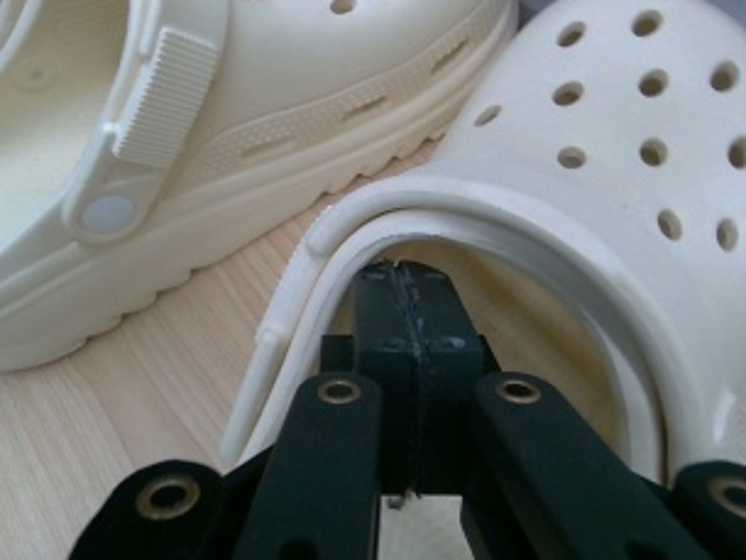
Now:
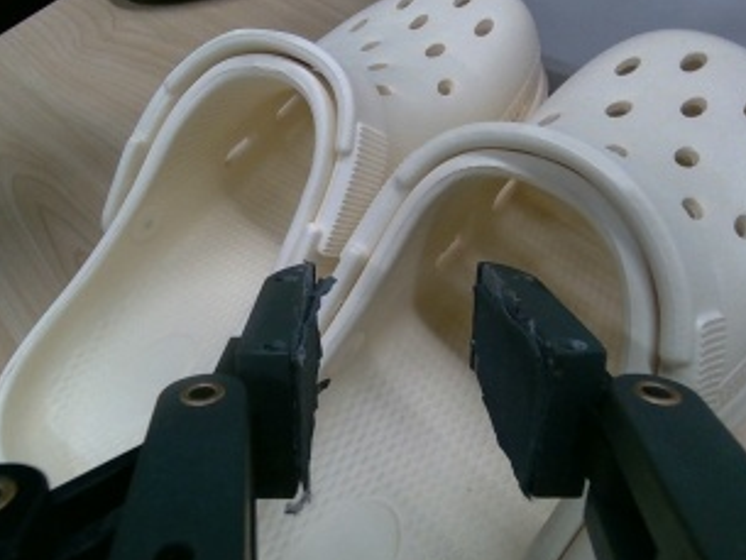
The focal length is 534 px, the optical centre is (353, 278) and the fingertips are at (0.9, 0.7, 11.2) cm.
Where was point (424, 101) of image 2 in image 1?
[305, 16]
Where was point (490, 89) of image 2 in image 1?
[405, 20]
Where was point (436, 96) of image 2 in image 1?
[325, 13]
